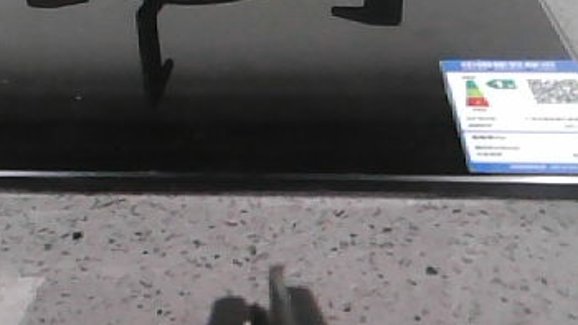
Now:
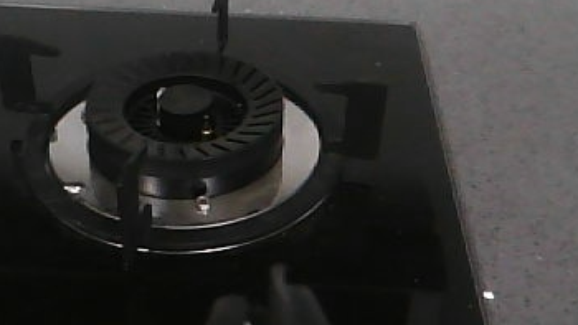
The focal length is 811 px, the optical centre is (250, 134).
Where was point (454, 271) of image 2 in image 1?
out of view
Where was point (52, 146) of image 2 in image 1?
out of view
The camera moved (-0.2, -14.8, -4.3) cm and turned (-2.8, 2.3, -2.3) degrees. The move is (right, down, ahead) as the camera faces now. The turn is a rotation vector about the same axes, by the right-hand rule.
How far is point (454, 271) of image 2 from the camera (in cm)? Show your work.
In image 1: out of view, so can't triangulate
Estimated depth ≈ 39.1 cm
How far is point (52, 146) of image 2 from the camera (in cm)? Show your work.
In image 1: out of view, so can't triangulate
Estimated depth ≈ 44.8 cm
